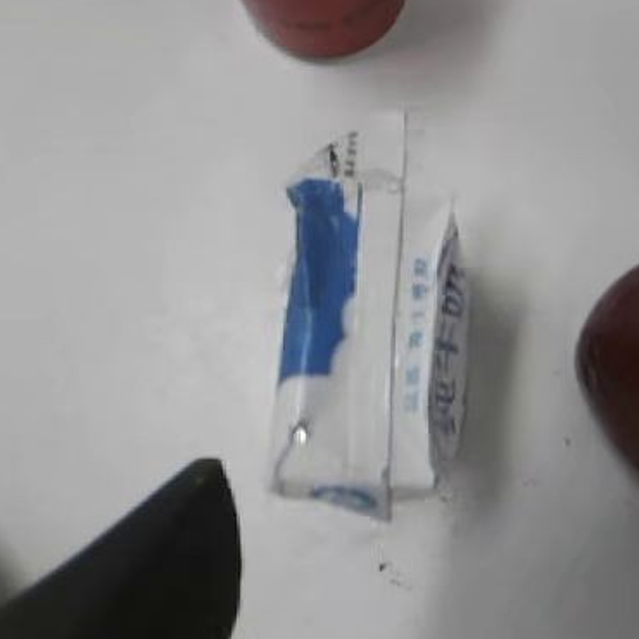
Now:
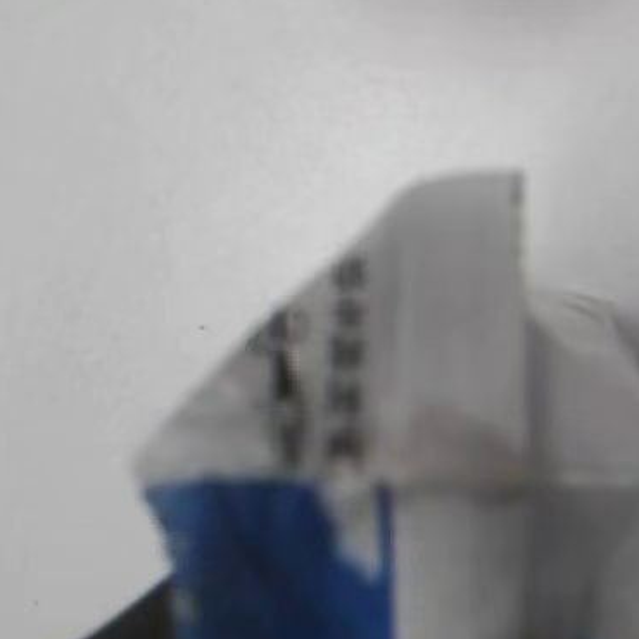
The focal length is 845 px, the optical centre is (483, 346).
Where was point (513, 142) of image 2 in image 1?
[457, 170]
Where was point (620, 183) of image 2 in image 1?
[511, 192]
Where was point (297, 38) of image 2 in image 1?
[351, 116]
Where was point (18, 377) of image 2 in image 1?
[181, 288]
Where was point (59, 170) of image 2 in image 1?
[219, 177]
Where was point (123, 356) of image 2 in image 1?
[243, 277]
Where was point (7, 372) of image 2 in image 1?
[175, 285]
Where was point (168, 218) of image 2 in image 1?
[275, 203]
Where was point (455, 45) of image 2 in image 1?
[430, 123]
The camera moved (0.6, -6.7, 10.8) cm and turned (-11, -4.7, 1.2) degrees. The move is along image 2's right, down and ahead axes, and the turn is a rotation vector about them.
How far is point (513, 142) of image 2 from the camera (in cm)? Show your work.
Same point in image 1: (457, 170)
Lens distortion: small
Without the rotation = (457, 170) rotated by (11, 4.7, -1.2) degrees = (521, -9)
Disparity in y = -9 - 142 = -151 px
Pixels from centre = -9 - 346 = -355 px
Depth = (focal length × move down - pixels from centre × move ahead) / disparity = (845 × (-6.7) - (-355) × 10.8) / (-151) = (-5661.5 - (-3834)) / (-151) = -1827.5 / (-151) = 12.1 cm
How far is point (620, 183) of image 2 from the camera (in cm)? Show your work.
Same point in image 1: (511, 192)
Lens distortion: small
Without the rotation = (511, 192) rotated by (11, 4.7, -1.2) degrees = (579, 13)
Disparity in y = 13 - 183 = -170 px
Pixels from centre = 13 - 346 = -333 px
Depth = (focal length × move down - pixels from centre × move ahead) / disparity = (845 × (-6.7) - (-333) × 10.8) / (-170) = (-5661.5 - (-3596.4)) / (-170) = -2065.1 / (-170) = 12.1 cm
